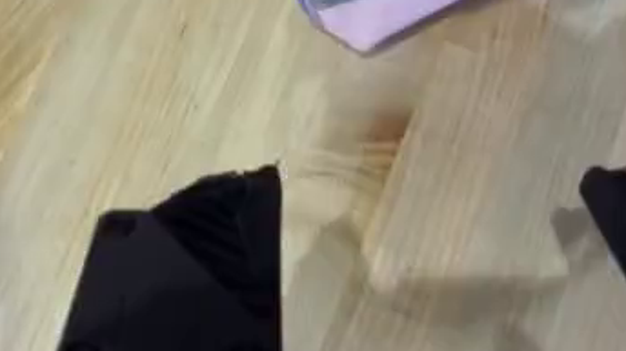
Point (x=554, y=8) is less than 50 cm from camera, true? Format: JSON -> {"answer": true}
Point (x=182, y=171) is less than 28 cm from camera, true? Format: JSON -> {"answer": false}
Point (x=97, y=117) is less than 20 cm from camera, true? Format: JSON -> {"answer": false}
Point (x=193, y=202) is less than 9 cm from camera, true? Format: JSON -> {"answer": false}
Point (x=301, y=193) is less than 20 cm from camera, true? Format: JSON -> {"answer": false}
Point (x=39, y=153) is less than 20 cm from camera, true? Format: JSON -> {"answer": false}
